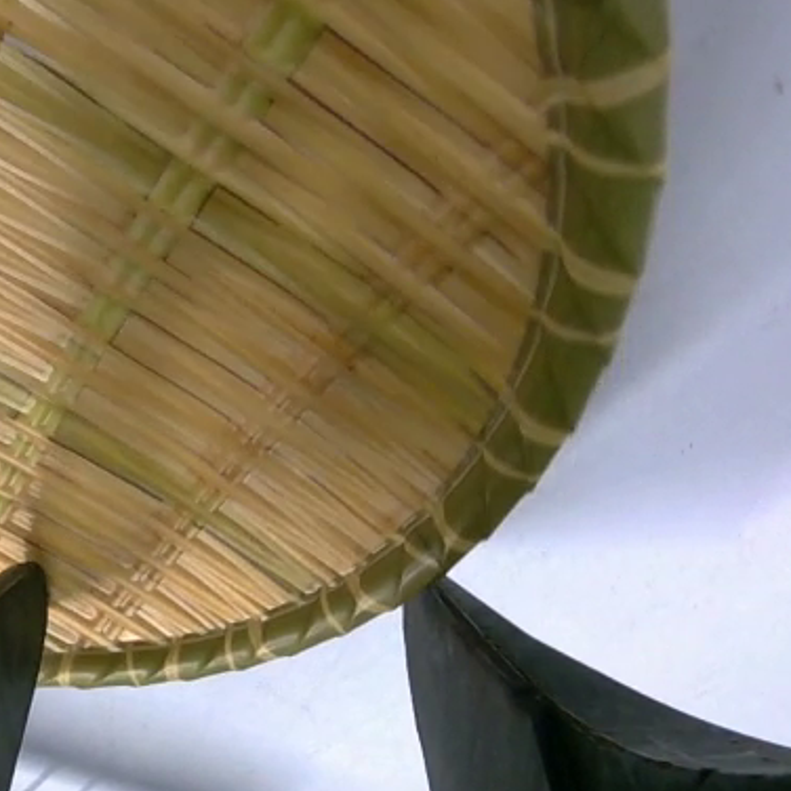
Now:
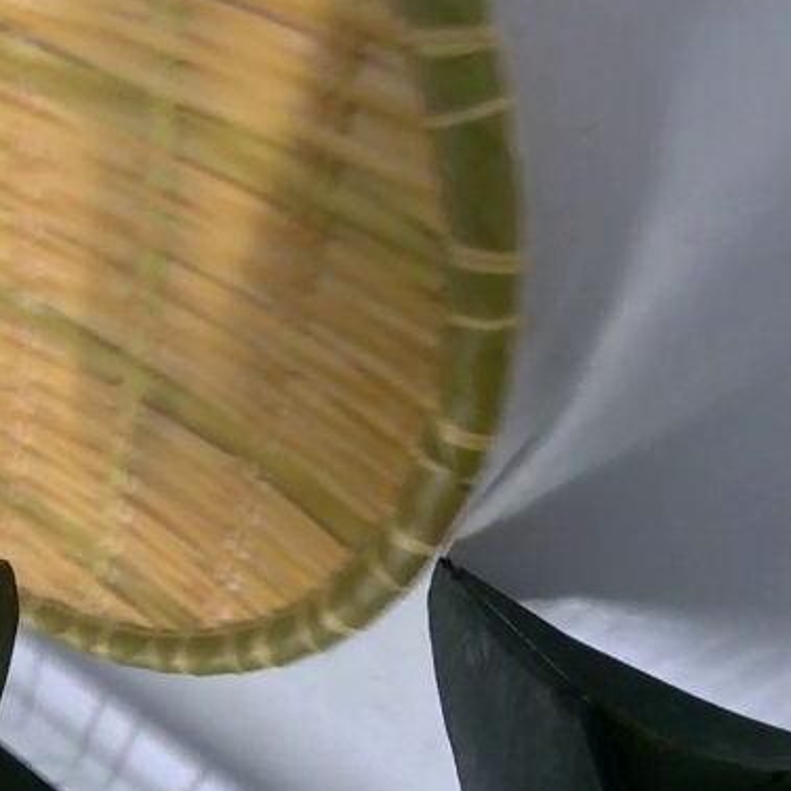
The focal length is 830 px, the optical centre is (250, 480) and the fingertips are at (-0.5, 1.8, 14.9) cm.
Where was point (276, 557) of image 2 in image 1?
[197, 592]
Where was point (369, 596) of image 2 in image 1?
[313, 634]
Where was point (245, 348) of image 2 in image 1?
[213, 416]
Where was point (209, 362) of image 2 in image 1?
[159, 419]
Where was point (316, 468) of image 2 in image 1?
[272, 526]
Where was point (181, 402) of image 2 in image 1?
[106, 447]
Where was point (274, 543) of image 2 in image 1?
[197, 581]
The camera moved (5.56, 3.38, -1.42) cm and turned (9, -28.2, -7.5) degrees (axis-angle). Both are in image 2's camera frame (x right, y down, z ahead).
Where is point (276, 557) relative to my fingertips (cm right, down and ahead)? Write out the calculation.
In image 1: (197, 592)
Lens distortion: small
Without the rotation = (197, 592) rotated by (-9, 28.2, 7.5) degrees = (608, 769)
Shift in x = 608 - 276 = 332 px
Pixels from centre = 608 - 250 = 358 px
Depth = (focal length · move right - pixels from centre · move ahead) / shift = (830 · 5.56 - 358 · (-1.42)) / 332 = (4614.8 - (-508.36)) / 332 = 5123.16 / 332 = 15.4 cm
Right of the camera = (x - centre x) · depth / focal length = (276 - 250) · 15.4 / 830 = 0.5 cm
Down from the camera = (y - centre y) · depth / focal length = (557 - 480) · 15.4 / 830 = 1.4 cm
Offset = (right, down, depth) - fingertips = (0.5, 1.4, 15.4) - (-0.5, 1.8, 14.9) = (1.0, -0.4, 0.5) cm
Between the fingers? maybe
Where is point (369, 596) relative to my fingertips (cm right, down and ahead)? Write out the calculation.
In image 1: (313, 634)
Lens distortion: small
Without the rotation = (313, 634) rotated by (-9, 28.2, 7.5) degrees = (757, 858)
Shift in x = 757 - 369 = 388 px
Pixels from centre = 757 - 250 = 507 px
Depth = (focal length · move right - pixels from centre · move ahead) / shift = (830 · 5.56 - 507 · (-1.42)) / 388 = (4614.8 - (-719.94)) / 388 = 5334.74 / 388 = 13.7 cm
Right of the camera = (x - centre x) · depth / focal length = (369 - 250) · 13.7 / 830 = 2.0 cm
Down from the camera = (y - centre y) · depth / focal length = (596 - 480) · 13.7 / 830 = 1.9 cm
Offset = (right, down, depth) - fingertips = (2.0, 1.9, 13.7) - (-0.5, 1.8, 14.9) = (2.5, 0.1, -1.2) cm
Between the fingers? maybe
